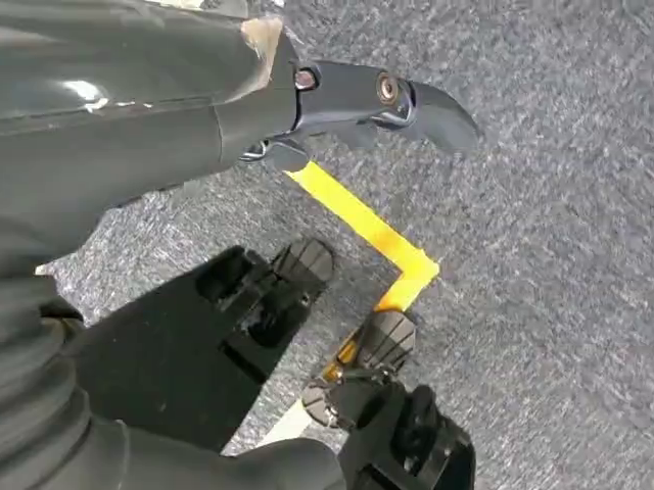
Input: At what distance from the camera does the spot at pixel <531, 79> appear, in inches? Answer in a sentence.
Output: The depth of the spot at pixel <531, 79> is 21.8 in.
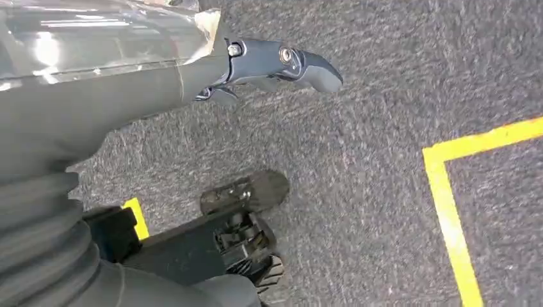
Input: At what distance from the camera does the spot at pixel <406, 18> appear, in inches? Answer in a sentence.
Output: The depth of the spot at pixel <406, 18> is 21.3 in.
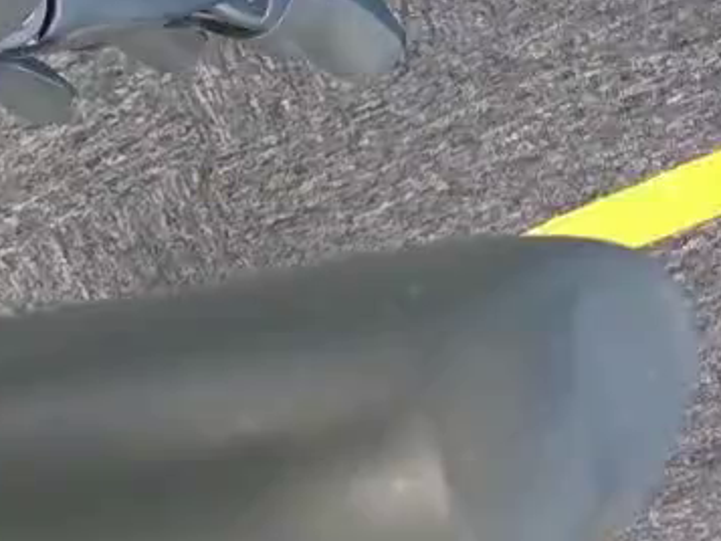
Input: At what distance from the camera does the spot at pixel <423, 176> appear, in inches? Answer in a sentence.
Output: The depth of the spot at pixel <423, 176> is 21.5 in.
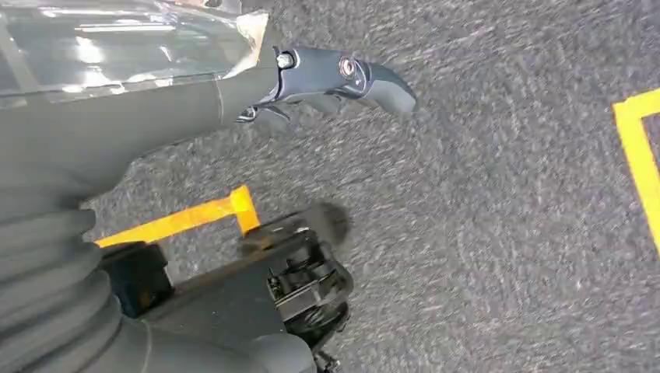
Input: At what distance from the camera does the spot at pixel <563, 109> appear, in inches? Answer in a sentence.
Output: The depth of the spot at pixel <563, 109> is 21.5 in.
